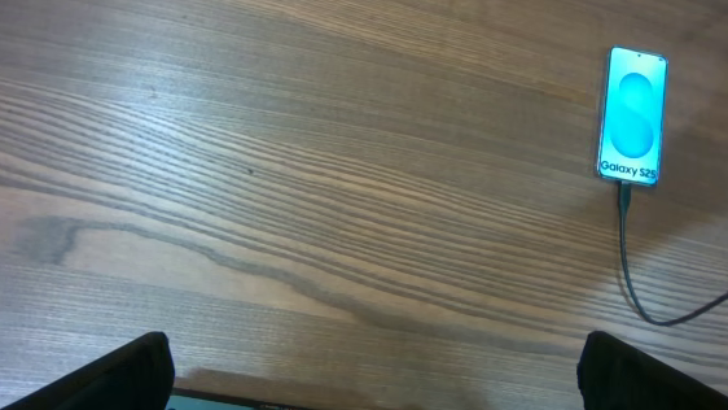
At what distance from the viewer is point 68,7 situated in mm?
391

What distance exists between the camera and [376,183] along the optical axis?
407 millimetres

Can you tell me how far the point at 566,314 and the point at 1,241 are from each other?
1.722 ft

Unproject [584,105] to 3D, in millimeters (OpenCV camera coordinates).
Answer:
(235, -105, 436)

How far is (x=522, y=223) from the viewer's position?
16.47 inches

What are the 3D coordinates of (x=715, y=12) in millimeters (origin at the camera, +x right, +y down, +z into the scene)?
(403, -221, 462)

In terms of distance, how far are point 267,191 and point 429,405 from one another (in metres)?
0.25

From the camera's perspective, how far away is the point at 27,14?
1.270 feet

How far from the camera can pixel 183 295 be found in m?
0.38

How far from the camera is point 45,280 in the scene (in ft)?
1.22

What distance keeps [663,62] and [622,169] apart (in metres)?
0.13

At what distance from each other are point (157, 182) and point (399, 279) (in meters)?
0.24

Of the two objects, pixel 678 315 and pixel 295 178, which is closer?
pixel 295 178

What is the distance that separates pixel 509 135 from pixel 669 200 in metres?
0.19

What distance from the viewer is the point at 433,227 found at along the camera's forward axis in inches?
16.10

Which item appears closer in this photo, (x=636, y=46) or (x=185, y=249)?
(x=185, y=249)

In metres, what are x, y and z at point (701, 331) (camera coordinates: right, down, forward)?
(0.360, 0.135, 0.429)

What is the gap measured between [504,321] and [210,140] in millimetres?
331

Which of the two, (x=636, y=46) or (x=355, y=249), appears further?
(x=636, y=46)

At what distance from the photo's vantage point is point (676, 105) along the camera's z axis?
0.45 meters

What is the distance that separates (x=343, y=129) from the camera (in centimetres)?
40.8
